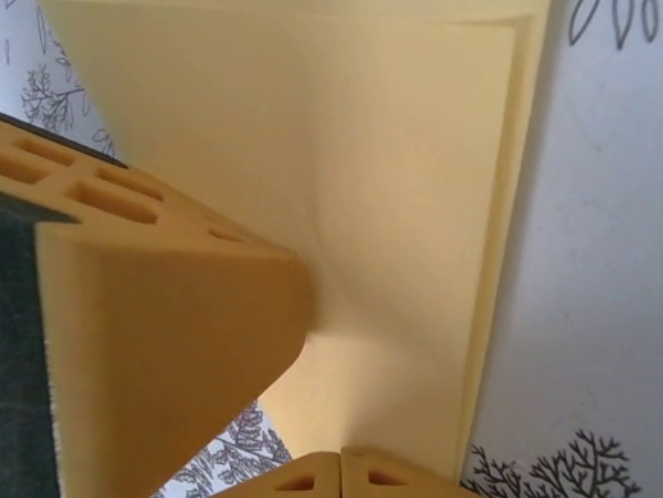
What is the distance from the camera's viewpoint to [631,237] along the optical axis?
6.0 centimetres

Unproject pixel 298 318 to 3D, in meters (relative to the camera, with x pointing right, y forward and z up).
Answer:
(-0.005, 0.086, -0.010)

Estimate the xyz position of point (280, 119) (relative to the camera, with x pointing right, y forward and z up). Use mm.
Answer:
(-7, 83, 18)

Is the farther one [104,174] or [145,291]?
[104,174]

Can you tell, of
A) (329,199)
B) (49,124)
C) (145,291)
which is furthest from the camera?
(49,124)

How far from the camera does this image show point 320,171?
81 millimetres

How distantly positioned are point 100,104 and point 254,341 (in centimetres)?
5.9

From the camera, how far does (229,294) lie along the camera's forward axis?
7.2 cm

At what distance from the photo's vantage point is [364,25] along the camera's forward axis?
7.2 centimetres

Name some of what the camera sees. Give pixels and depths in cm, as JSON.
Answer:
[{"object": "folded paper", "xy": [368, 156], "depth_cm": 7.6}]

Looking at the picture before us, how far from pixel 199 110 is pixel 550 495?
72 millimetres

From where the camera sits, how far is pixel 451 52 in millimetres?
67

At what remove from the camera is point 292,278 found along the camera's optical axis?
0.272 feet

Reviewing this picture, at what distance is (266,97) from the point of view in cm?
8.4

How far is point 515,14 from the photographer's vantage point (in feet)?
0.206

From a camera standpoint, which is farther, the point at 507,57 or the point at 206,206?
the point at 206,206
